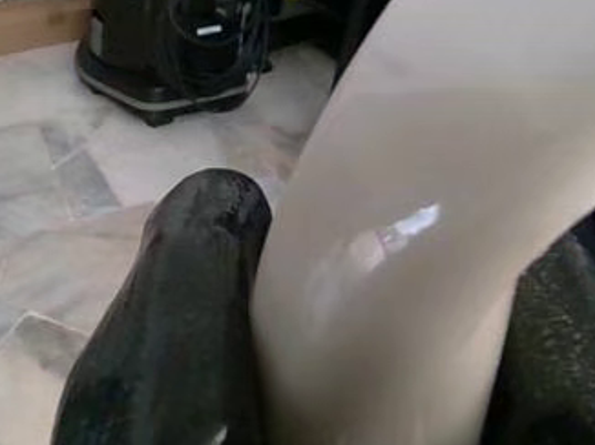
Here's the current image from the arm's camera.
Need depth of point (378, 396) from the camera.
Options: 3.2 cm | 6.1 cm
6.1 cm

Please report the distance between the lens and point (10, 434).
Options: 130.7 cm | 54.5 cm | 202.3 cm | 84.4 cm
84.4 cm

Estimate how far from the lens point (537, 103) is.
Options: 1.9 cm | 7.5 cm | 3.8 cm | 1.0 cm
7.5 cm

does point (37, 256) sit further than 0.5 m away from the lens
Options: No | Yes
Yes

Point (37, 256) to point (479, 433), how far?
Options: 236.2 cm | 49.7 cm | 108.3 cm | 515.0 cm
108.3 cm

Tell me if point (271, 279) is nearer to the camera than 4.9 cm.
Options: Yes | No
No

